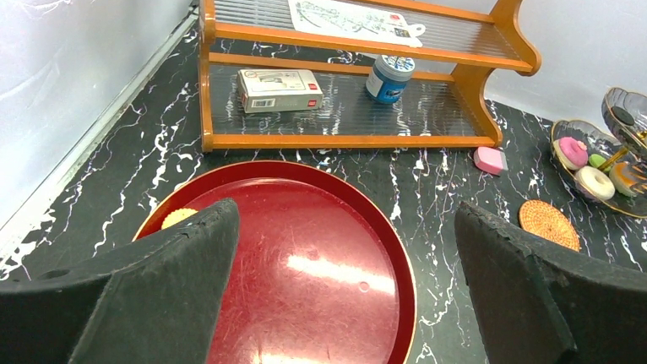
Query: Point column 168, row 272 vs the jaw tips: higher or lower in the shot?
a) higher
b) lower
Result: b)
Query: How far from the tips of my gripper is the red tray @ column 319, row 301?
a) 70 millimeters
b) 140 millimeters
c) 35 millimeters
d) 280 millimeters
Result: d)
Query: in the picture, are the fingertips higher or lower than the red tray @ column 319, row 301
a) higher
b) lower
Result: a)
